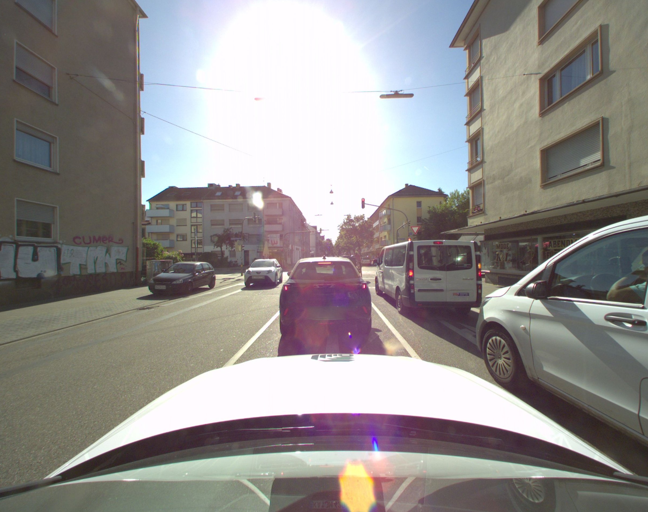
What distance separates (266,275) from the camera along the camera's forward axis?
14.6 metres

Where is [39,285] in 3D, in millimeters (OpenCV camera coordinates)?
(-10739, 1098, 10034)

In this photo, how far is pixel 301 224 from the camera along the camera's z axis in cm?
6381

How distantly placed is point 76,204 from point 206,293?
6.50 metres

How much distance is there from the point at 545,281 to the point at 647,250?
35.8 inches

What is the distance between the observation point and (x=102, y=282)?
12.6 metres

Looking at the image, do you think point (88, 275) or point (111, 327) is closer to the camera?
point (111, 327)

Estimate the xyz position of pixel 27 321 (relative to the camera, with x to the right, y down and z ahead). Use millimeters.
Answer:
(-7749, 1684, 6954)

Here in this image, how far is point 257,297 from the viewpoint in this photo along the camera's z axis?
10142 mm

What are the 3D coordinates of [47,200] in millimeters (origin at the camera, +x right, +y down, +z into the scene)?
(-10652, -2111, 10246)

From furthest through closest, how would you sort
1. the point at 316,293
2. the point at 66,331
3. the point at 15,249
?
the point at 15,249 → the point at 66,331 → the point at 316,293

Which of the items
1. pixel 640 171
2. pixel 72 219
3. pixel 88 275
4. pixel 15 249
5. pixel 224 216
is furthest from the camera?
pixel 224 216

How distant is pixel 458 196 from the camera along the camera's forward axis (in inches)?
1886

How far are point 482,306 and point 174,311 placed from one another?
27.3 ft

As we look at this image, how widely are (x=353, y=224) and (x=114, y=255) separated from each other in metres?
47.1

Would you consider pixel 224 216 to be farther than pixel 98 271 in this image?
Yes

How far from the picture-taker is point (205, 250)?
48.0 m

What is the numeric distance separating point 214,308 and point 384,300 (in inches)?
219

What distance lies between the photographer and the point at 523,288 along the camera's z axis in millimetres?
2638

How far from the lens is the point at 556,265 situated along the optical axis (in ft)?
8.27

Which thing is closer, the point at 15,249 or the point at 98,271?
the point at 15,249

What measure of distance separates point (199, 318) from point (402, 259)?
5526mm

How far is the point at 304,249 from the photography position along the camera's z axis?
6279 cm
